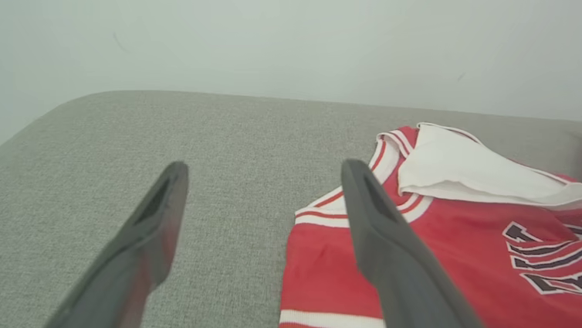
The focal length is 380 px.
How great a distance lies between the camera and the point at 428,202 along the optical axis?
0.947 feet

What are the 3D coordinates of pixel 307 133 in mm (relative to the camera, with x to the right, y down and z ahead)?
(17, -32, 394)

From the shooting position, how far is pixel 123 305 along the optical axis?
67 mm

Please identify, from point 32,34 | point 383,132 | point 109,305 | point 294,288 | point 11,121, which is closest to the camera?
point 109,305

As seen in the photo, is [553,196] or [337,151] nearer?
[553,196]

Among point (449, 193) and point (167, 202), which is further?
point (449, 193)

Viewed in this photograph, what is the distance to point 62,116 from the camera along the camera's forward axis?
1.464 feet

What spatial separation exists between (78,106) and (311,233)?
15.42 inches

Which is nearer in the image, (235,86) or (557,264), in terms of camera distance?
(557,264)

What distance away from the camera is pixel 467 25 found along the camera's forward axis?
1.995 feet

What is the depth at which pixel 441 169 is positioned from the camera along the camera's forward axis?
0.313 metres

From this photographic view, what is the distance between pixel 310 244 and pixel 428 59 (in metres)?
0.497

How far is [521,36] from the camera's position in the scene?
614 mm

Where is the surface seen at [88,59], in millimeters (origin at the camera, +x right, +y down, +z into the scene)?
(-364, -189, 644)

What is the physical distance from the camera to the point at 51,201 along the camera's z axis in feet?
0.939

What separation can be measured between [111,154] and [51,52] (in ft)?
1.432

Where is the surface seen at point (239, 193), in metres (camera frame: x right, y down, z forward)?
(-0.041, 0.024, 0.301)

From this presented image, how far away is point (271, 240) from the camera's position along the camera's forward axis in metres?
0.263

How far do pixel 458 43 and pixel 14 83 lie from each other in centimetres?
80.0

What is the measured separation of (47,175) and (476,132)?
17.25 inches

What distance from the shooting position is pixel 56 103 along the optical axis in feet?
2.254

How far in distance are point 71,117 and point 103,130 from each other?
7.6 cm

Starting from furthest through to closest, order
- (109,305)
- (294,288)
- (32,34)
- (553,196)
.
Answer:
(32,34) > (553,196) > (294,288) > (109,305)
